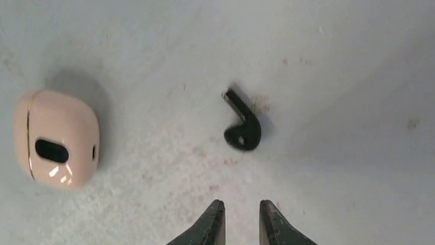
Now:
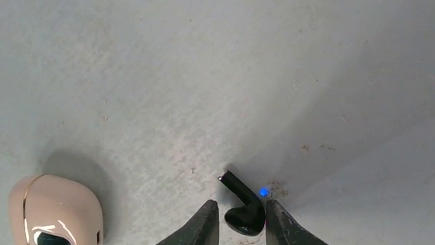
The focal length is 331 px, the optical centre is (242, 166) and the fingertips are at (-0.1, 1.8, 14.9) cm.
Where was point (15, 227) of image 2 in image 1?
[19, 148]
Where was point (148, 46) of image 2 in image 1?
out of view
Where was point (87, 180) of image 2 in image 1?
[88, 99]
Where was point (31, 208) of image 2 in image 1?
[35, 128]
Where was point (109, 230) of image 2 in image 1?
[105, 151]
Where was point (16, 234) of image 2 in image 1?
[19, 154]
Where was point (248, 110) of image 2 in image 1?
[235, 24]
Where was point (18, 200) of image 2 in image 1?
[23, 121]
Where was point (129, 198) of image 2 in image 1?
[125, 117]
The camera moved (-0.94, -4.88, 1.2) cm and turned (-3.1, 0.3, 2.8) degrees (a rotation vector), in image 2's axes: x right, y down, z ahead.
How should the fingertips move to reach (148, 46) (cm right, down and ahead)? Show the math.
In image 1: out of view, so can't triangulate
Depth ≈ 12.9 cm
Right of the camera = (x − centre x) × depth ÷ focal length = (148 − 242) × 12.9 ÷ 331 = -3.7 cm
Down from the camera = (y − centre y) × depth ÷ focal length = (46 − 166) × 12.9 ÷ 331 = -4.7 cm
Offset = (right, down, depth) − fingertips = (-3.7, -4.7, 12.9) − (-0.1, 1.8, 14.9) = (-3.6, -6.5, -2.0) cm
Is that point where the fingertips would close? no
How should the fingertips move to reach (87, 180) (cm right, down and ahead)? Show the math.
In image 1: (88, 99)
Lens distortion: small
Corrected for the turn = (88, 99) rotated by (3.1, -0.3, -2.8) degrees = (80, 88)
Parallax in y = 88 − 180 = -92 px
Pixels from centre = 88 − 166 = -78 px
Depth = (focal length × move down − pixels from centre × move ahead) ÷ parallax = (331 × (-4.88) − (-78) × 1.2) ÷ (-92) = (-1615.28 − (-93.6)) ÷ (-92) = -1521.68 ÷ (-92) = 16.5 cm
Right of the camera = (x − centre x) × depth ÷ focal length = (87 − 242) × 16.5 ÷ 331 = -7.7 cm
Down from the camera = (y − centre y) × depth ÷ focal length = (180 − 166) × 16.5 ÷ 331 = 0.7 cm
Offset = (right, down, depth) − fingertips = (-7.7, 0.7, 16.5) − (-0.1, 1.8, 14.9) = (-7.6, -1.1, 1.6) cm
Is that point where the fingertips would close? no
